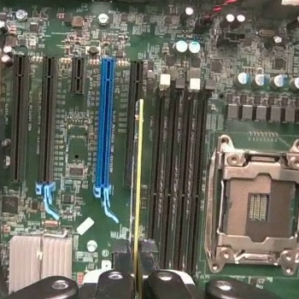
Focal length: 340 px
**How far from the empty processor socket @ (258,208) is the motherboard @ (71,144)?**
14.6 cm

**how far away is the empty processor socket @ (258,208) from the camera in this shot**
26.0 cm

**Quick one: depth of pixel (69,244)?**
24.1 cm

